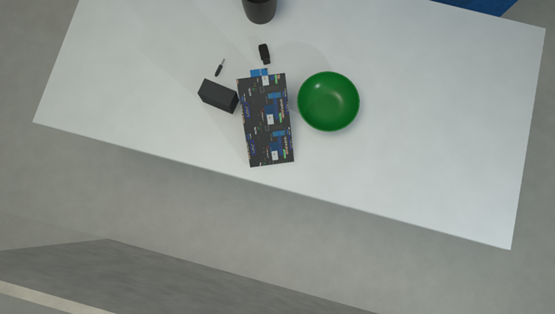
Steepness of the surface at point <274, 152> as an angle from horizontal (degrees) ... 34
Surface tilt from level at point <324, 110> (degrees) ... 0
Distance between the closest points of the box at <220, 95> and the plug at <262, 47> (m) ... 0.101
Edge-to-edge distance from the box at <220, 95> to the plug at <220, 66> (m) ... 0.030
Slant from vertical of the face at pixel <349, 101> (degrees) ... 43
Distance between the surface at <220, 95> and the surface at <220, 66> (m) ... 0.104
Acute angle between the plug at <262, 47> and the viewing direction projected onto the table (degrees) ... 14
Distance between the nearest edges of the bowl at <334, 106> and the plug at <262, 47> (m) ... 0.099
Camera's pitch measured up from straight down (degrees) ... 10
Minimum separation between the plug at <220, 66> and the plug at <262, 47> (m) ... 0.081
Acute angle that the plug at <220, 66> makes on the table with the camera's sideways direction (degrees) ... 65
